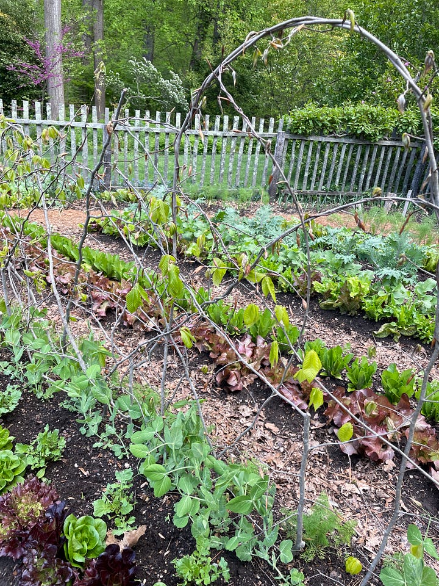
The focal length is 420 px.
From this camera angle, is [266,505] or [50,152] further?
[50,152]

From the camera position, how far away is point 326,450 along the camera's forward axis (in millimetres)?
2672

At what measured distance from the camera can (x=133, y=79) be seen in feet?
64.0

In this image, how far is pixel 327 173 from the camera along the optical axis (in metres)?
10.5

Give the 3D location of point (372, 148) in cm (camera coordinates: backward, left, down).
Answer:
(-1043, -376, -355)

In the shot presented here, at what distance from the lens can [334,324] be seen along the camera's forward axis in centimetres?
400

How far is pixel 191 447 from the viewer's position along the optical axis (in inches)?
77.5

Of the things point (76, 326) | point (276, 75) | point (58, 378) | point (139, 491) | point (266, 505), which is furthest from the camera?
point (276, 75)

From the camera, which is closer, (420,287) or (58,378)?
(58,378)

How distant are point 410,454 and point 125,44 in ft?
73.4

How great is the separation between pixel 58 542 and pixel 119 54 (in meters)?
22.9

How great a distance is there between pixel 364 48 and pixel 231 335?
1063 centimetres

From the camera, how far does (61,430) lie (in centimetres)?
244

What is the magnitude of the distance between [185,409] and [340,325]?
1.85 metres

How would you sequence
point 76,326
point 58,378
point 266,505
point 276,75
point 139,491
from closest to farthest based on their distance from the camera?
point 266,505 < point 139,491 < point 58,378 < point 76,326 < point 276,75

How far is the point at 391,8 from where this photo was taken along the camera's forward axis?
1048 centimetres

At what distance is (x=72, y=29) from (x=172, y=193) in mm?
15513

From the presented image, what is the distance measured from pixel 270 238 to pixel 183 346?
2332 millimetres

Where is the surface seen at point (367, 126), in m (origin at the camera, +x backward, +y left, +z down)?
(-9.23, -3.23, -3.62)

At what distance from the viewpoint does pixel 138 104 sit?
715 inches

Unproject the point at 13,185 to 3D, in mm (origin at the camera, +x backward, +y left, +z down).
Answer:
(-7168, 3488, -1809)

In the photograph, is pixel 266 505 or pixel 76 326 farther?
pixel 76 326

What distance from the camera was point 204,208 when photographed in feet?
24.9
